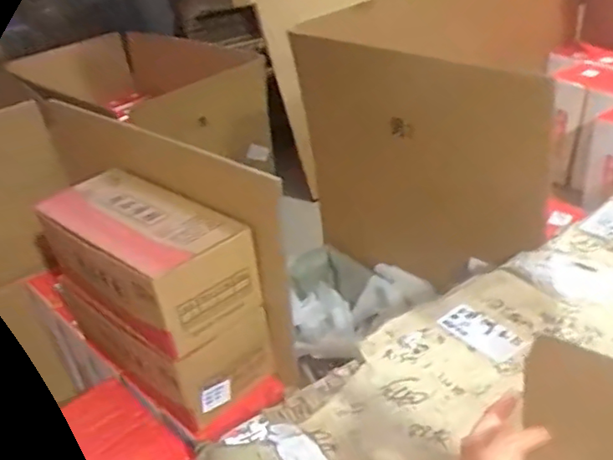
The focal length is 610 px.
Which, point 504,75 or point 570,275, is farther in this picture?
point 504,75

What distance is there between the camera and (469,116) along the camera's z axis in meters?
1.202

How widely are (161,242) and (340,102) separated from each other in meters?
0.614

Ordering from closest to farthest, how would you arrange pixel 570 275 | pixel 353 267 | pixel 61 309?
1. pixel 570 275
2. pixel 61 309
3. pixel 353 267

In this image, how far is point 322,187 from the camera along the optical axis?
54.19 inches

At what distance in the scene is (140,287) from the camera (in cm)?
64.5

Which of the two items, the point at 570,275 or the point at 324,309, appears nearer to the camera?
the point at 570,275

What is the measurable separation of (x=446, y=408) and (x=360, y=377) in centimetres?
10.2

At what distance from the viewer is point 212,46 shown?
8.929ft

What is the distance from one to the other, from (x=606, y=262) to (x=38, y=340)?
0.938m

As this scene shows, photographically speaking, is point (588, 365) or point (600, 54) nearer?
point (588, 365)

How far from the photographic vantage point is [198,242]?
656 mm

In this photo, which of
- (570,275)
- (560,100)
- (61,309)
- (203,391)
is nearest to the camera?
(203,391)

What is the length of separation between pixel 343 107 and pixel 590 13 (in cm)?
126.5

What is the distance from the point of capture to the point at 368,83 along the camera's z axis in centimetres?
113.7

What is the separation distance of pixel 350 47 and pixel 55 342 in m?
0.739

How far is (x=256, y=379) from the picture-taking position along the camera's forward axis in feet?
2.491

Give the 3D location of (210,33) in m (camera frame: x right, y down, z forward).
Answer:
(-0.417, -0.854, 2.627)

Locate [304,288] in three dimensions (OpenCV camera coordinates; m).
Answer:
(-0.004, 0.135, 1.383)

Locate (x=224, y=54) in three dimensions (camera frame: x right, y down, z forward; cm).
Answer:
(-37.8, -80.7, 279.2)

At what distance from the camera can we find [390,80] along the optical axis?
1128 millimetres

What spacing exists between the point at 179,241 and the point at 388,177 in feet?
2.429

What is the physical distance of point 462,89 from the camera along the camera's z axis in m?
1.158
